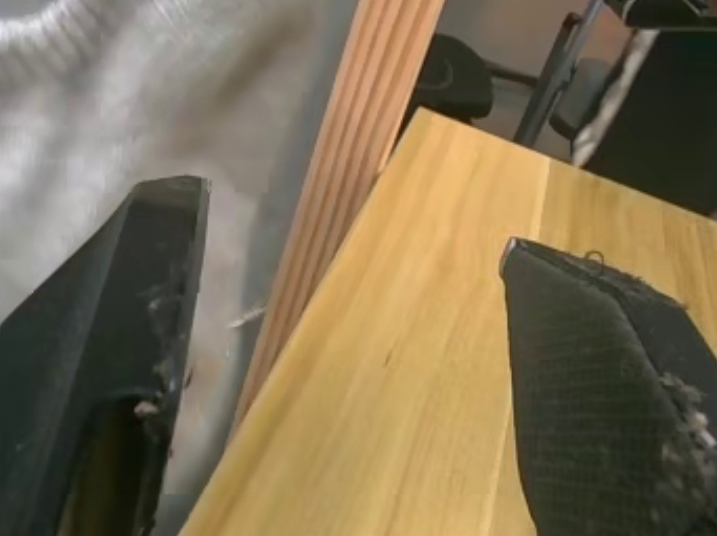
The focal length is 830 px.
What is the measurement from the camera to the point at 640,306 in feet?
0.262

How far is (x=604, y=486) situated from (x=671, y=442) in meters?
0.011

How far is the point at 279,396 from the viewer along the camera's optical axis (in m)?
0.345

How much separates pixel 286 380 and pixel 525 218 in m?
0.184

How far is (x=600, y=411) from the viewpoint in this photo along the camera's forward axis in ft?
0.255

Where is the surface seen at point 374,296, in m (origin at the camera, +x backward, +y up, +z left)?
(-0.408, -0.013, -0.007)

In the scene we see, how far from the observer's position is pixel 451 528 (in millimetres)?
309

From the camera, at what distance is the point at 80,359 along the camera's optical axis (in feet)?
0.209

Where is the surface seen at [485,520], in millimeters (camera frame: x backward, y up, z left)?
(-315, -91, -46)

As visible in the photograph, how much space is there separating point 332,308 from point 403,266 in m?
0.051

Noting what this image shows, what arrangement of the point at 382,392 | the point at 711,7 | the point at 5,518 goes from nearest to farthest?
the point at 5,518, the point at 711,7, the point at 382,392

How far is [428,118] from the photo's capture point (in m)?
0.557

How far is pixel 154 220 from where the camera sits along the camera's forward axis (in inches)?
3.09

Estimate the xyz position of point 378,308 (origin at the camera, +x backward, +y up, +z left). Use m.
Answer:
(-0.400, -0.019, -0.009)

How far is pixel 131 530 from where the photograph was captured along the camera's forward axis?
68mm

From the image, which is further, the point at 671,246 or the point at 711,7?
the point at 671,246

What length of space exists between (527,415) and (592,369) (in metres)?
0.017

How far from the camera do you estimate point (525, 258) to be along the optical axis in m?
0.101

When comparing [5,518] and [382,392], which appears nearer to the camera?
[5,518]

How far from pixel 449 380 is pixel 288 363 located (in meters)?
0.070

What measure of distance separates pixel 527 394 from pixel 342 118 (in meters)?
0.438

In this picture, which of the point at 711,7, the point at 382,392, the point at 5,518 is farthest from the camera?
the point at 382,392
